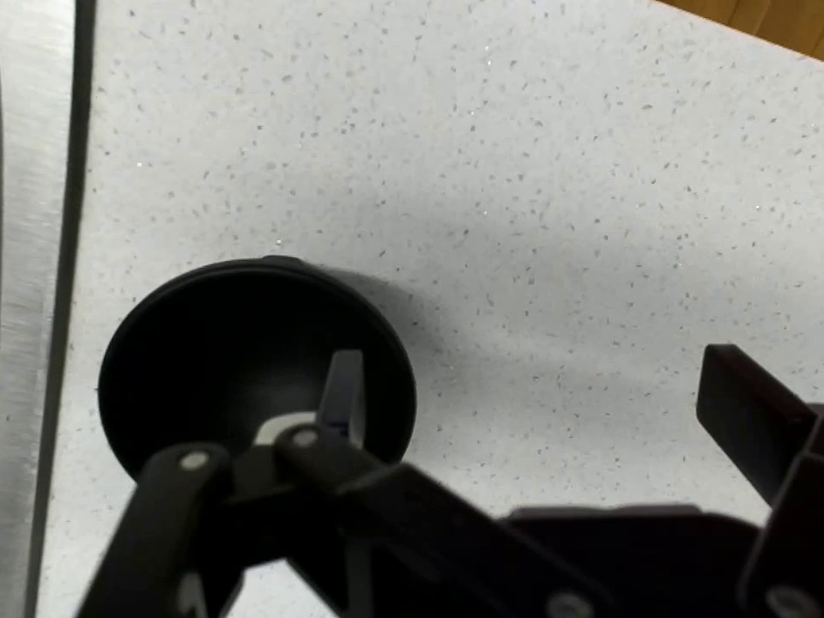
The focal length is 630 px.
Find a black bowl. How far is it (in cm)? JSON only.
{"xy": [223, 346], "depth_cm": 23.9}
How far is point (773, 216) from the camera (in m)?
0.298
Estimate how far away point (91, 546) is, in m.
0.346
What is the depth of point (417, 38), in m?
0.259
